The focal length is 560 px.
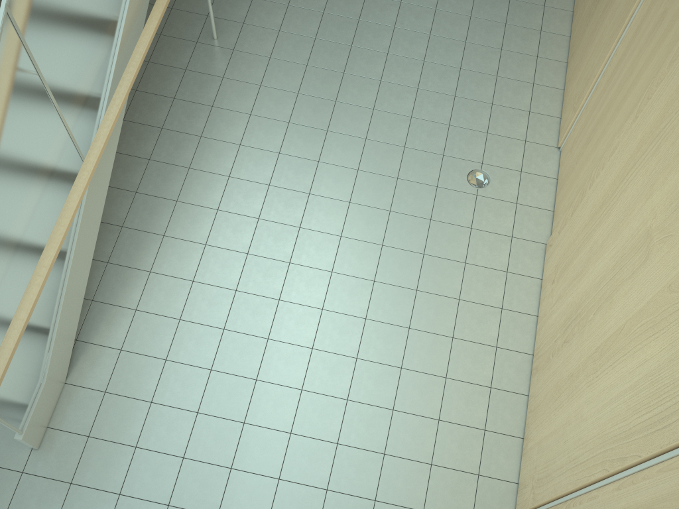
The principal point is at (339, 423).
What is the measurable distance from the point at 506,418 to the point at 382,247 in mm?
1596

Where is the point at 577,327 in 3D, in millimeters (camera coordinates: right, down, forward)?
(1399, -560, 3306)

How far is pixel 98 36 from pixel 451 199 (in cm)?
263

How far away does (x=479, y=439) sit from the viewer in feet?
12.6

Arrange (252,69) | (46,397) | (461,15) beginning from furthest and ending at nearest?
(461,15) > (252,69) > (46,397)

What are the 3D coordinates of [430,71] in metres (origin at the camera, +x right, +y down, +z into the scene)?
(0.79, -3.03, 4.86)

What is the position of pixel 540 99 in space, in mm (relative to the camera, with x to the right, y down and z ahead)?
(1718, -2771, 4826)

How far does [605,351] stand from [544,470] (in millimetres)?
821

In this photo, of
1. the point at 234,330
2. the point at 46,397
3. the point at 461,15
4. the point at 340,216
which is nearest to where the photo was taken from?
the point at 46,397

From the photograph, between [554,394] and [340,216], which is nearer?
[554,394]

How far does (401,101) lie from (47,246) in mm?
3174

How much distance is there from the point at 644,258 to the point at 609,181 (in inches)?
37.2

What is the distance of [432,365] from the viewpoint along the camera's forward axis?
13.1 ft

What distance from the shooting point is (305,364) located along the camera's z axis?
3.96m

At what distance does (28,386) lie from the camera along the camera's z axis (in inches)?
136

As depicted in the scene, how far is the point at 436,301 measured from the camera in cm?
416

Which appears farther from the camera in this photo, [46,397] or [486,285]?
[486,285]

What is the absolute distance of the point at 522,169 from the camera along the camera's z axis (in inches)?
181

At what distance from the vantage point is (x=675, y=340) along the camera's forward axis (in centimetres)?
223

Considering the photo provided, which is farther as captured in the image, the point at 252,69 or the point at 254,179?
the point at 252,69

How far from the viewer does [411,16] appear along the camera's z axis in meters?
5.05

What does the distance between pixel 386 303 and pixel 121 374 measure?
1.94 m

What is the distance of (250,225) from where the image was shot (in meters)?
4.29
